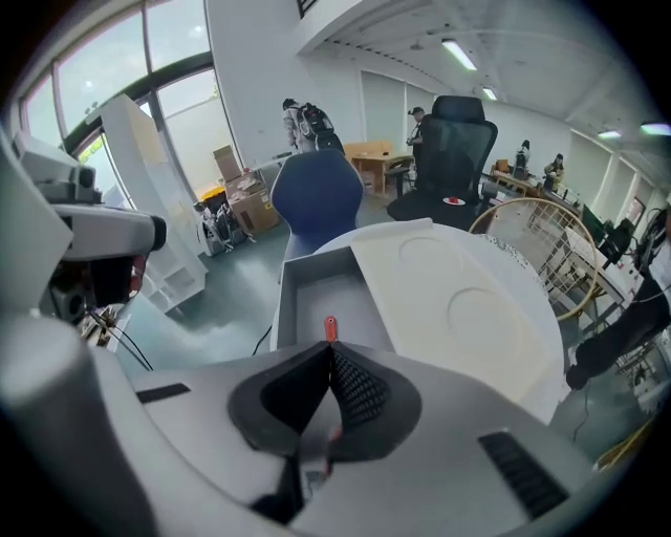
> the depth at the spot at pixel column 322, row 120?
Approx. 135.5 cm
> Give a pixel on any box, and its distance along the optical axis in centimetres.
column 291, row 281, 24.0 cm
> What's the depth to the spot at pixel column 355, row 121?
Approx. 235.5 cm
